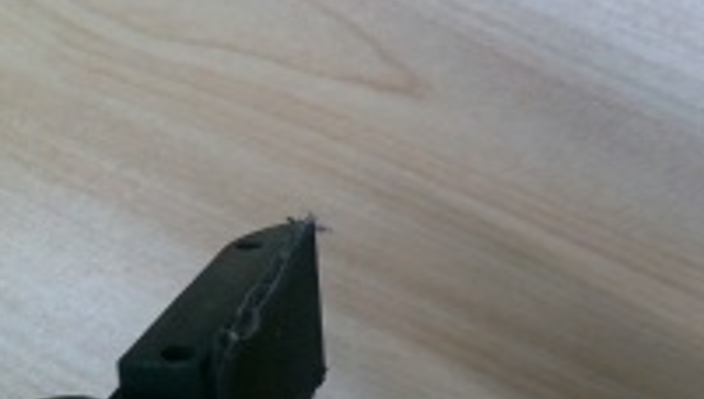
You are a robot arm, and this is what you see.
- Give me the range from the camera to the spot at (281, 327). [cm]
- 8.8 cm
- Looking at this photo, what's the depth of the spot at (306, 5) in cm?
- 14.6 cm
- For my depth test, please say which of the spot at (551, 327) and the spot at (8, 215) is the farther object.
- The spot at (8, 215)
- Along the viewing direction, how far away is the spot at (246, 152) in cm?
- 14.5 cm
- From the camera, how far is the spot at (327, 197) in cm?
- 14.1 cm
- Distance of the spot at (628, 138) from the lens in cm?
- 13.0 cm
